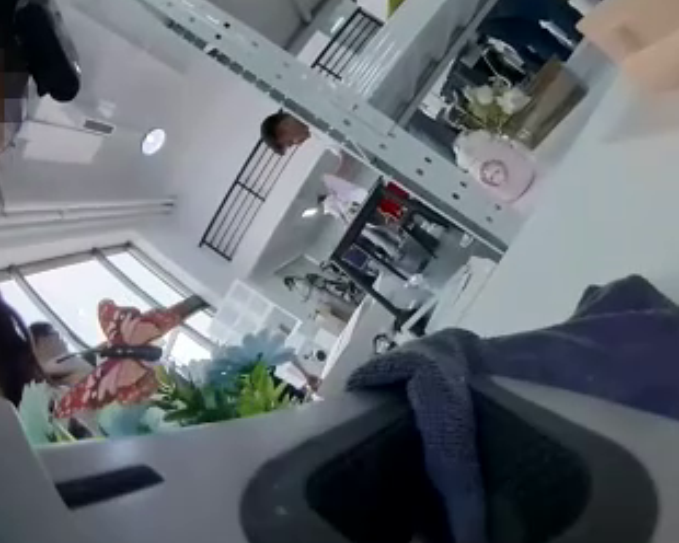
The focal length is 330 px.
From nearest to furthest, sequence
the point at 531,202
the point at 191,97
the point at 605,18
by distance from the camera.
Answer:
the point at 605,18
the point at 531,202
the point at 191,97

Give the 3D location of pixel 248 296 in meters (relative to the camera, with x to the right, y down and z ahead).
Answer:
(-1.297, 0.366, 4.976)

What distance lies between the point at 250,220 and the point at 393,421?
273.71 inches

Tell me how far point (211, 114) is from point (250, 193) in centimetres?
166.5

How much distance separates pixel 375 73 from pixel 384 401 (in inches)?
17.53

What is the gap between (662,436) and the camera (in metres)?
0.050

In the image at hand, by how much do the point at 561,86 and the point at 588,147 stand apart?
0.481 meters

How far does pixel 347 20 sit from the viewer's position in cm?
543.3

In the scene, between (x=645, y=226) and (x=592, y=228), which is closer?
(x=645, y=226)

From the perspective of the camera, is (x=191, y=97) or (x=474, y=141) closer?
(x=474, y=141)

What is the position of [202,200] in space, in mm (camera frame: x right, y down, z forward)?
(-2757, -1324, 6689)

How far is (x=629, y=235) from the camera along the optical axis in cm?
13.2

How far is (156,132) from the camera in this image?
5908mm

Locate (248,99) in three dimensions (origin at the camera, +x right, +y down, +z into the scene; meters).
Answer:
(-1.837, -3.068, 5.845)

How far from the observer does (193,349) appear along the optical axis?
17.992ft

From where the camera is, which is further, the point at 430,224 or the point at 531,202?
the point at 430,224

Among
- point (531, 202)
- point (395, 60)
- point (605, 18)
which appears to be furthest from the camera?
point (531, 202)

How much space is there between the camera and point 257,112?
592.0 cm

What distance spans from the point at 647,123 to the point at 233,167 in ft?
22.518

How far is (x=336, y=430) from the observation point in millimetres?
83

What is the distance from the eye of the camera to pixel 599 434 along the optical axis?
2.31 inches

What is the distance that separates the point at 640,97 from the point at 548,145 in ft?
1.576

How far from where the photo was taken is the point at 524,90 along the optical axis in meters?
0.584
